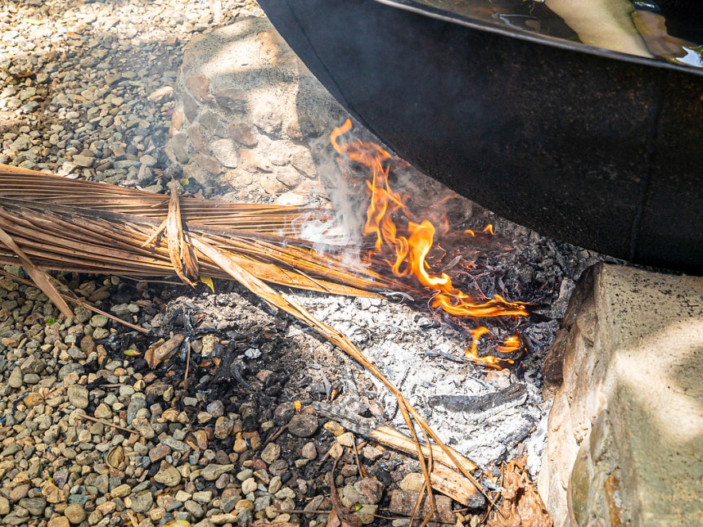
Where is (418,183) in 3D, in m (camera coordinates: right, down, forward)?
(0.28, -0.33, 2.69)

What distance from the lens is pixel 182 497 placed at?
79.6 inches

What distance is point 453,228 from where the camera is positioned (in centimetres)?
261

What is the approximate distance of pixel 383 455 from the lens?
83.7 inches

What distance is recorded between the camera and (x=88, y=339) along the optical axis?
243 centimetres

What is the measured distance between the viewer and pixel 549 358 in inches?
84.3

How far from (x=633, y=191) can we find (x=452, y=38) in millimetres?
615

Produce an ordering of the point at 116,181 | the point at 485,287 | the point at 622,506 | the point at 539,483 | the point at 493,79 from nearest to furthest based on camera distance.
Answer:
the point at 622,506, the point at 493,79, the point at 539,483, the point at 485,287, the point at 116,181

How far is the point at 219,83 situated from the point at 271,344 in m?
1.28

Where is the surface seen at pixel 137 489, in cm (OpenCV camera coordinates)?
(-67, 71, 204)

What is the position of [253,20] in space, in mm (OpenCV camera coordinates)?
(-491, -1215, 3229)

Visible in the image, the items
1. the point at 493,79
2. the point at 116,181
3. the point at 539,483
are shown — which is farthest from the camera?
the point at 116,181

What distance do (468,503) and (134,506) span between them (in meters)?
1.03

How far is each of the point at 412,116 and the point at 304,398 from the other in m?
1.03

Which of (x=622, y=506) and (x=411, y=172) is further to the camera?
(x=411, y=172)

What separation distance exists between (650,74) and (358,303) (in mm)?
1366

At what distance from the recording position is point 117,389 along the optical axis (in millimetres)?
2307

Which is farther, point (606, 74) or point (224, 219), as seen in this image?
point (224, 219)

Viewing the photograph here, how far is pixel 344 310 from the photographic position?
8.10 ft

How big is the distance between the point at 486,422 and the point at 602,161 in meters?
0.95

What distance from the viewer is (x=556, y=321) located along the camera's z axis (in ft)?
7.53

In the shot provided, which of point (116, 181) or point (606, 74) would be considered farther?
point (116, 181)

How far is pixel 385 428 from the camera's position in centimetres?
216
